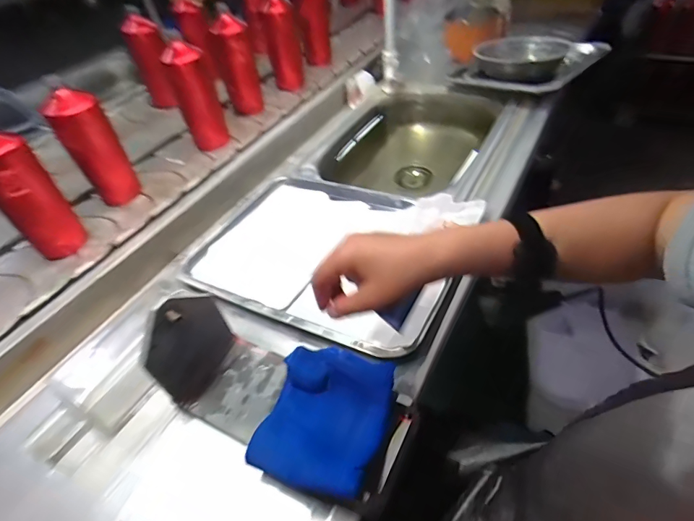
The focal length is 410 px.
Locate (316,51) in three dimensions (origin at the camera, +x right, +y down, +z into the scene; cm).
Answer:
(-8.0, -54.4, 106.4)

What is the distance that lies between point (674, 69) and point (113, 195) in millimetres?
2172

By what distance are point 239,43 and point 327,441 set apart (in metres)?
0.77

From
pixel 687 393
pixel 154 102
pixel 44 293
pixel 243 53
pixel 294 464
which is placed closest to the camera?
pixel 687 393

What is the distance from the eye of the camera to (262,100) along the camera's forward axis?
92.9 centimetres

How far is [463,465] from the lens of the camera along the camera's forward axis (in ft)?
1.42

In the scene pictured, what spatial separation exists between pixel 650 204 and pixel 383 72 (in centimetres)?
73.2

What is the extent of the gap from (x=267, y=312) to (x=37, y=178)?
400 mm

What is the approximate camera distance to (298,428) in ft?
1.24

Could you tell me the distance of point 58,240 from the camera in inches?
24.63

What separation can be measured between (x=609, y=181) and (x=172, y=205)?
5.453 feet

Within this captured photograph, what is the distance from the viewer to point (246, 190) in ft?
2.78

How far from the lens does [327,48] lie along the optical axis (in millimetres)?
1054

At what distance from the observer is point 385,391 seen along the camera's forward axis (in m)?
0.40

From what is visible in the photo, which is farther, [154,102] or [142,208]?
[154,102]

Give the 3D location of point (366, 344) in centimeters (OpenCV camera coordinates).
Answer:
(2.2, 9.4, 45.7)

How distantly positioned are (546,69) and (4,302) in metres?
1.04

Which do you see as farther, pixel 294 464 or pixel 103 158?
pixel 103 158

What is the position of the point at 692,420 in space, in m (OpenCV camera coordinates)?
(0.151, 0.070, 0.178)

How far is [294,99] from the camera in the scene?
3.106ft

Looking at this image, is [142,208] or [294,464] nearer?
[294,464]

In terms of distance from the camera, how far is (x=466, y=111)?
3.042 feet

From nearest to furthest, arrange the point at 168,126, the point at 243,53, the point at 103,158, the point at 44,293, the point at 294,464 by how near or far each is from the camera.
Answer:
the point at 294,464
the point at 44,293
the point at 103,158
the point at 243,53
the point at 168,126
